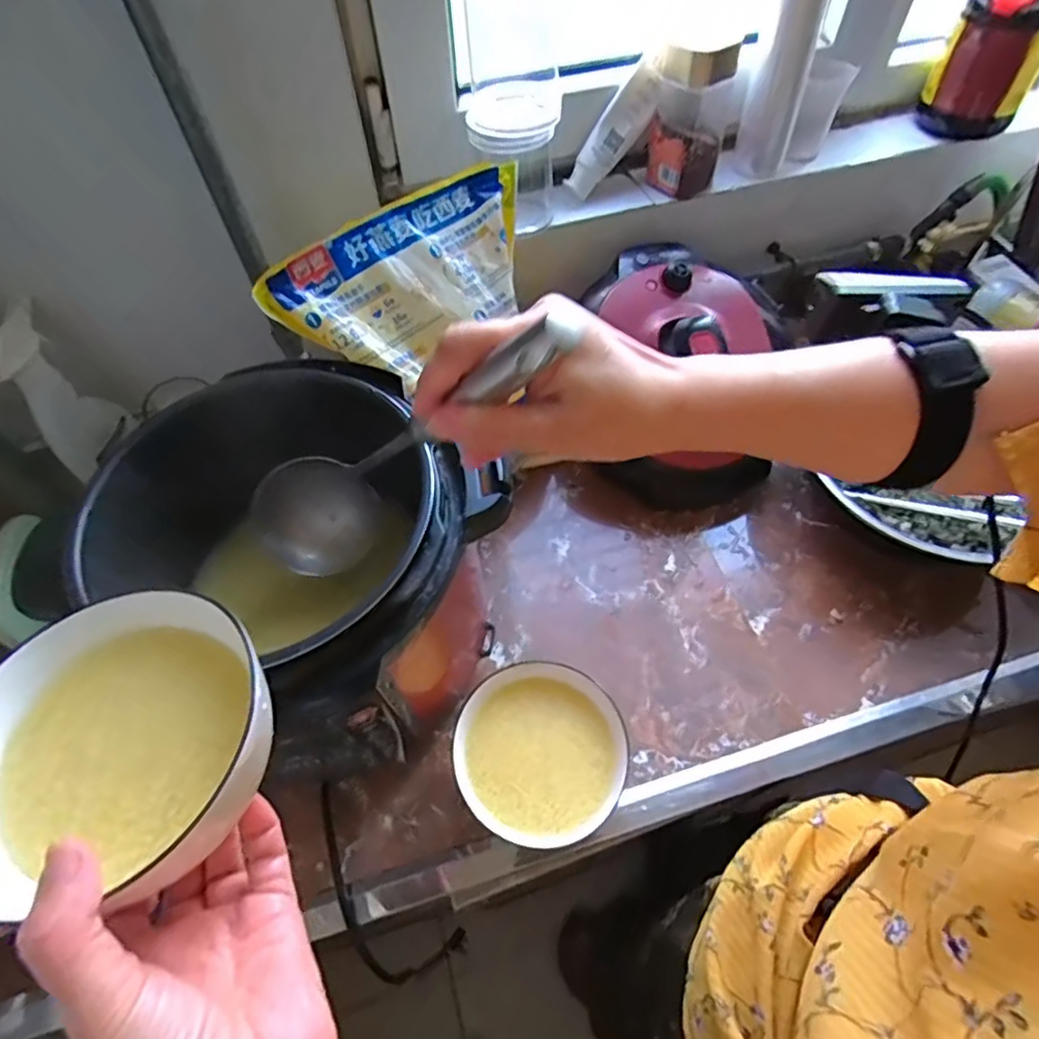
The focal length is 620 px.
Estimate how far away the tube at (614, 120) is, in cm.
66.8
